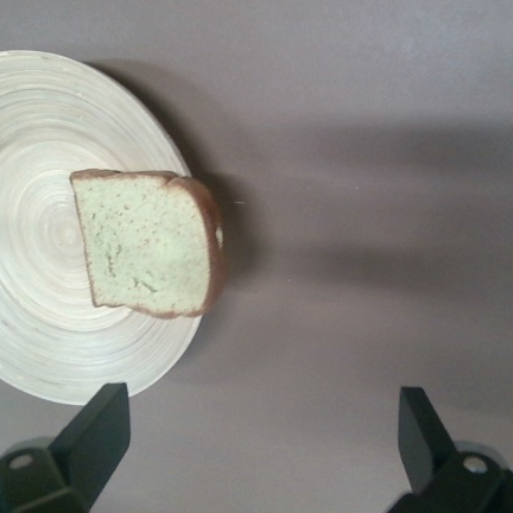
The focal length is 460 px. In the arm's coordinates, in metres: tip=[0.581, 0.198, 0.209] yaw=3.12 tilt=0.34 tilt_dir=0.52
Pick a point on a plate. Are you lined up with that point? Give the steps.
Plate: pixel (14, 120)
Where the gripper would land: (361, 230)
Gap right in the picture ≈ -0.298 m
Gap up in the picture ≈ 0.084 m
Picture right, in the arm's axes = (cos(yaw), sin(yaw)) = (cos(3.12), sin(3.12)) = (-1.000, 0.022)
Picture up, in the arm's axes = (-sin(yaw), cos(yaw)) = (-0.022, -1.000)
Move = gap right · picture right + gap up · picture up = -0.298 · (-1.000, 0.022) + 0.084 · (-0.022, -1.000) = (0.296, -0.091) m
Goal = tip + move = (0.581, 0.198) + (0.296, -0.091) = (0.877, 0.107) m
Length of the move = √(0.296² + (-0.091)²) = 0.310 m
Lined up (within 0.02 m)? 0.310 ≥ 0.02, so no
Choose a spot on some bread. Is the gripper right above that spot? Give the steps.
Bread: pixel (151, 225)
Where the gripper would land: (361, 230)
Gap right in the picture ≈ -0.155 m
Gap up in the picture ≈ 0.007 m
Picture right, in the arm's axes = (cos(yaw), sin(yaw)) = (cos(3.12), sin(3.12)) = (-1.000, 0.022)
Picture up, in the arm's axes = (-sin(yaw), cos(yaw)) = (-0.022, -1.000)
Move = gap right · picture right + gap up · picture up = -0.155 · (-1.000, 0.022) + 0.007 · (-0.022, -1.000) = (0.155, -0.010) m
Goal = tip + move = (0.581, 0.198) + (0.155, -0.010) = (0.736, 0.188) m
Length of the move = √(0.155² + (-0.010)²) = 0.155 m
Lined up (within 0.02 m)? 0.155 ≥ 0.02, so no
